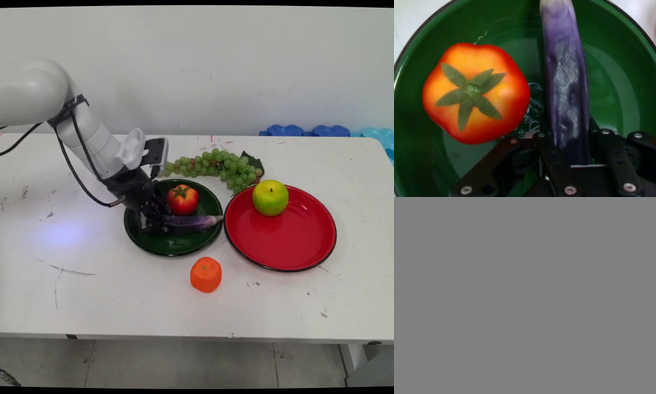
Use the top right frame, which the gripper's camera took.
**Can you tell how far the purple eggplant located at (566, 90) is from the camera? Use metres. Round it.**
0.17 m

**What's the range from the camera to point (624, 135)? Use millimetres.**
202 mm

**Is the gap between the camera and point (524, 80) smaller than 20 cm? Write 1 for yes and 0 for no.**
1

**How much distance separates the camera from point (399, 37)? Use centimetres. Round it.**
22 cm

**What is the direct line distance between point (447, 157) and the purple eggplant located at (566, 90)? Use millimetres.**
111 mm

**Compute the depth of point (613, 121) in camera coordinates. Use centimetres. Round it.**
20 cm

